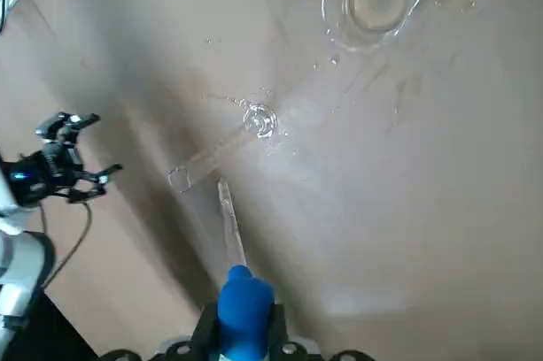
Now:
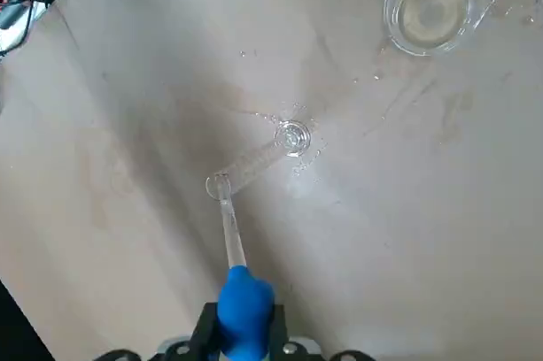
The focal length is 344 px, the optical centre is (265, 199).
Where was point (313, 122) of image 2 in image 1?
[278, 105]
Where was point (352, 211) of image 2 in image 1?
[319, 187]
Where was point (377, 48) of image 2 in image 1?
[332, 33]
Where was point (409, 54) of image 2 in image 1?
[362, 39]
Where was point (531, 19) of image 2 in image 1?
[473, 4]
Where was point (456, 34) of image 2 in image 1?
[401, 20]
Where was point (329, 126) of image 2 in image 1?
[294, 109]
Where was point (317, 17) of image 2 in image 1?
[275, 4]
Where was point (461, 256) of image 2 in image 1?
[419, 226]
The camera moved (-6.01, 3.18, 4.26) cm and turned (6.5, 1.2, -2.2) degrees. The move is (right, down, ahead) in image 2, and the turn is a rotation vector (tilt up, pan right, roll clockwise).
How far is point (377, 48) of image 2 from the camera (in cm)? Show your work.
Match in image 1: (332, 33)
Lens distortion: small
Corrected for the turn = (332, 33) rotated by (-6.5, -1.2, 2.2) degrees = (327, 82)
Disparity in x = 327 − 377 = -50 px
Pixels from centre = 327 − 265 = 62 px
Depth = (focal length × move right − pixels from centre × move ahead) / disparity = (344 × (-6.01) − 62 × 4.26) / (-50) = (-2067.44 − 264.12) / (-50) = -2331.56 / (-50) = 46.6 cm
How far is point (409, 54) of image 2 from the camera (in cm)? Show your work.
Match in image 1: (362, 39)
Lens distortion: small
Corrected for the turn = (362, 39) rotated by (-6.5, -1.2, 2.2) degrees = (355, 88)
Disparity in x = 355 − 409 = -54 px
Pixels from centre = 355 − 265 = 90 px
Depth = (focal length × move right − pixels from centre × move ahead) / disparity = (344 × (-6.01) − 90 × 4.26) / (-54) = (-2067.44 − 383.4) / (-54) = -2450.84 / (-54) = 45.4 cm
